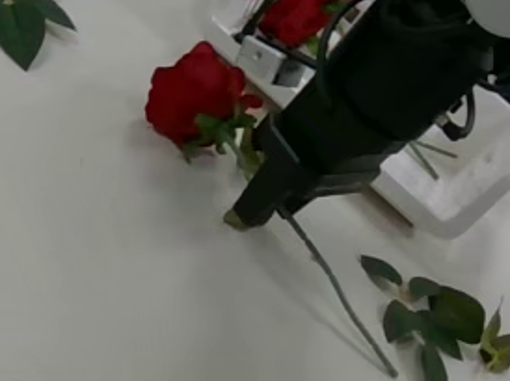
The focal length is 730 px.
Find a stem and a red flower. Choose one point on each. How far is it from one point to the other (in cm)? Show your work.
Stem: at (285, 214), depth ≈ 57.3 cm
Red flower: at (174, 103), depth ≈ 59.1 cm
Offset across the image ≈ 12.8 cm
Depth offset = 59.1 − 57.3 = 1.8 cm
Total distance = √(offset across the image² + depth offset²) = √(12.8² + 1.8²) = 12.9 cm
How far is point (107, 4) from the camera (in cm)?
72.2
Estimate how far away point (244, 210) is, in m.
0.560
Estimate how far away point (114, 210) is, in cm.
51.4
